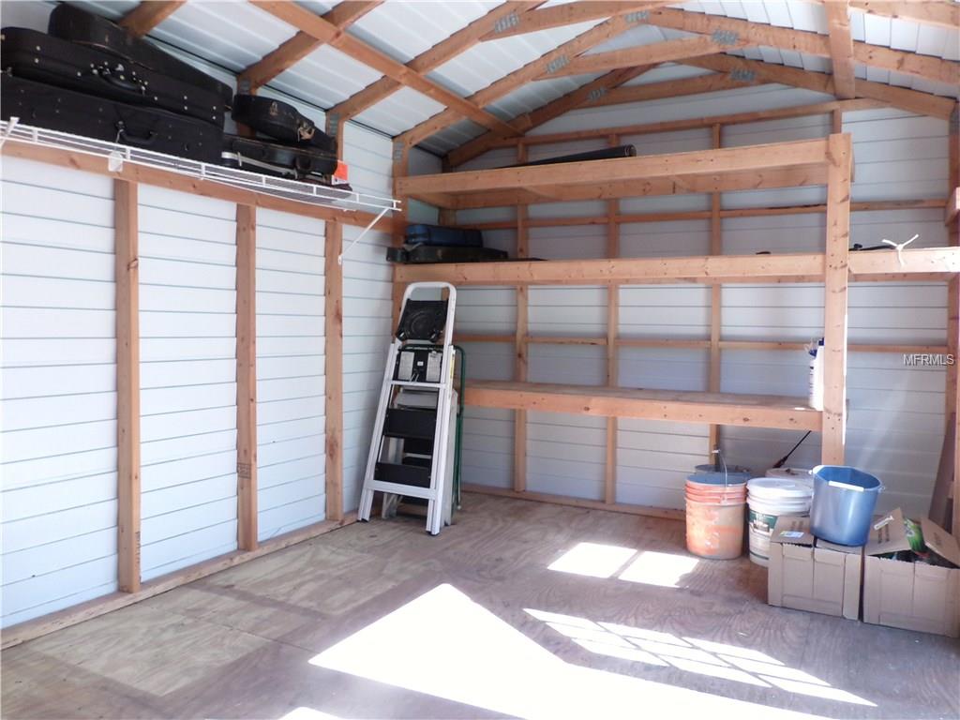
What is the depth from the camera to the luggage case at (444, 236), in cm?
423.4
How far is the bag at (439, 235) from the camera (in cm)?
423.4
